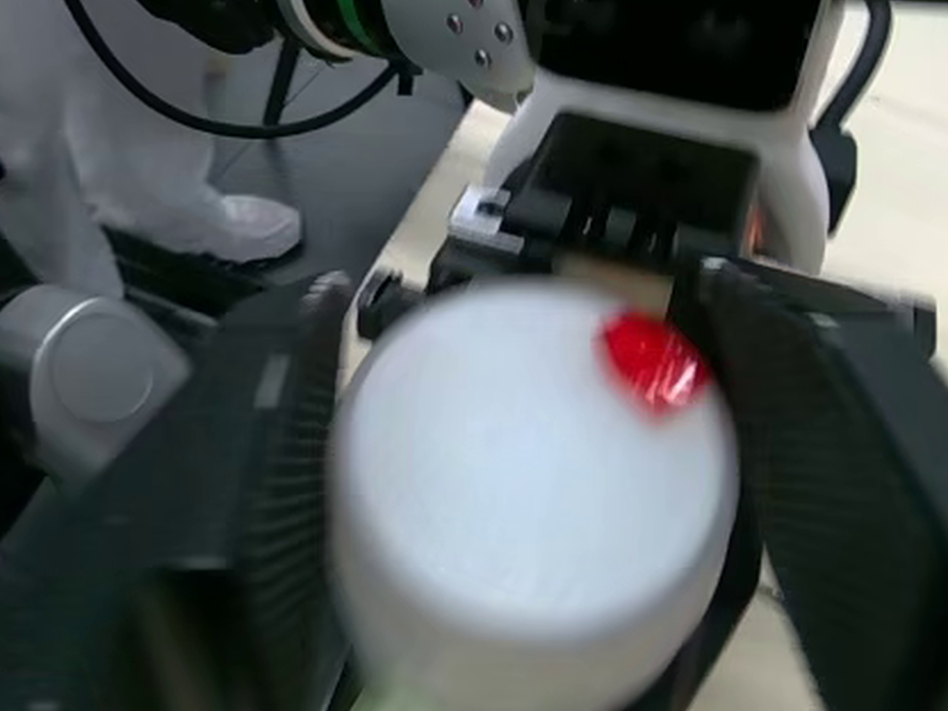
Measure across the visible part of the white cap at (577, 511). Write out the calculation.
True size ≈ 3.8 cm
Opposite edges: (334, 449), (725, 549)
Size in the image = sqrt((725 - 334)^2 + (549 - 449)^2) = 404 px
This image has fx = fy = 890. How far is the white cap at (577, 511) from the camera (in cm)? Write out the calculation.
Depth = focal length * true size / size in the image = 890 * 3.8 / 404 = 8.4 cm
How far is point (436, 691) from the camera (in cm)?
7.9
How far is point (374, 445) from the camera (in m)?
0.09
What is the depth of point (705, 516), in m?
0.08
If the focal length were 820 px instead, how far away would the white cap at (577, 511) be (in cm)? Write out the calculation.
Depth = focal length * true size / size in the image = 820 * 3.8 / 404 = 7.7 cm
